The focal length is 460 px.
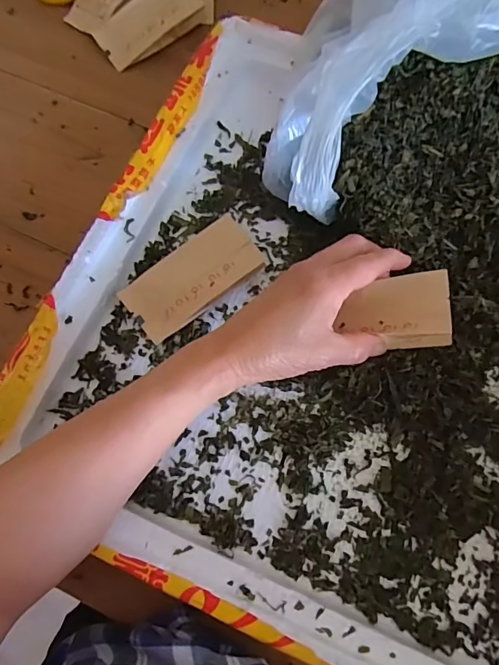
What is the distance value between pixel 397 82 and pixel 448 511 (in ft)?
1.12

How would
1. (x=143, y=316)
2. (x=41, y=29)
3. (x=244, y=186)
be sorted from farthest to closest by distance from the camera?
(x=41, y=29) > (x=244, y=186) > (x=143, y=316)

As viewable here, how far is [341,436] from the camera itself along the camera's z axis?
0.34 m

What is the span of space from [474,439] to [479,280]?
0.409 feet

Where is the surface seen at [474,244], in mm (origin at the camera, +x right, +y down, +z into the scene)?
(176, -69, 356)

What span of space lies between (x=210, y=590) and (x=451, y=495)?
17.9cm

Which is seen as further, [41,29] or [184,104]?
[41,29]

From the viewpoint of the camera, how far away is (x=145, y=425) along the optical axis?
279mm

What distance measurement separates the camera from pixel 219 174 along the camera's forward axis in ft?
1.37

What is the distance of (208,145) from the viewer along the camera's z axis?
42.1cm

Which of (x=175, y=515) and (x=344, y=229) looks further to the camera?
(x=344, y=229)

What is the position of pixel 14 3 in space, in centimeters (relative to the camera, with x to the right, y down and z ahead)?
(-25.5, -35.7, 52.6)

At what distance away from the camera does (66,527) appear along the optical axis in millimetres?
263

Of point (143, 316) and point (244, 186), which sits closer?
point (143, 316)

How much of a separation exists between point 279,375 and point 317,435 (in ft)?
0.22

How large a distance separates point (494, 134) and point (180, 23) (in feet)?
1.08

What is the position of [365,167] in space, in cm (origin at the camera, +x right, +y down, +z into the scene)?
(9.0, -12.7, 35.7)

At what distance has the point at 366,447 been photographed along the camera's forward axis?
335 mm

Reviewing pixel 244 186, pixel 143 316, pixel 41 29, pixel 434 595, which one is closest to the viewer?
pixel 434 595

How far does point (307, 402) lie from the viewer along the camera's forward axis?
0.35m

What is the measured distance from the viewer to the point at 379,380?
332 millimetres

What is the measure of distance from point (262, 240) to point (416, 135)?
0.15 m

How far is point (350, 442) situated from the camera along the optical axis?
336 mm
